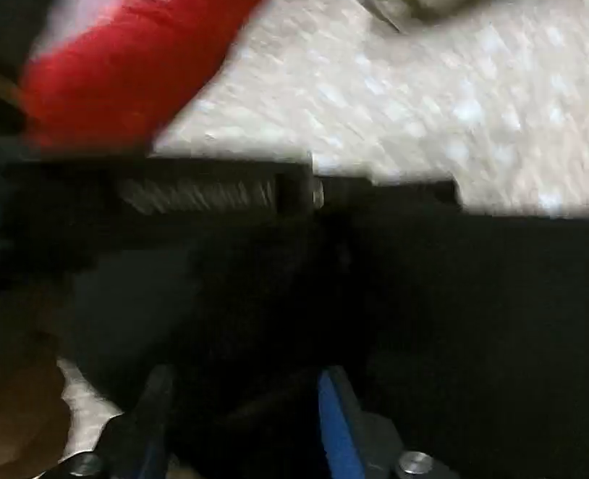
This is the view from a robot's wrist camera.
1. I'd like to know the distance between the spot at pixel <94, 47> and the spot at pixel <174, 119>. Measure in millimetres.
142 mm
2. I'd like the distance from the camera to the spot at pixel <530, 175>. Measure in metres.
0.179 m
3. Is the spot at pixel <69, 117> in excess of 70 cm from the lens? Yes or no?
no
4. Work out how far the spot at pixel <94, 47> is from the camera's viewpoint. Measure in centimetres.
46.0 cm
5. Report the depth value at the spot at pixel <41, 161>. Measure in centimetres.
7.2 cm
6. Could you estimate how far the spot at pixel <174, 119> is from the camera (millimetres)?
550 mm
